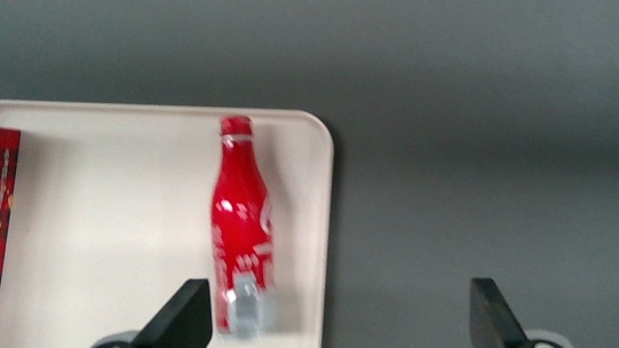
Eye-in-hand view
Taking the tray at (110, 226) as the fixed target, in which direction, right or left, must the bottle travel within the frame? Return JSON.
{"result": "left"}
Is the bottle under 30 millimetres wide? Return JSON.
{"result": false}
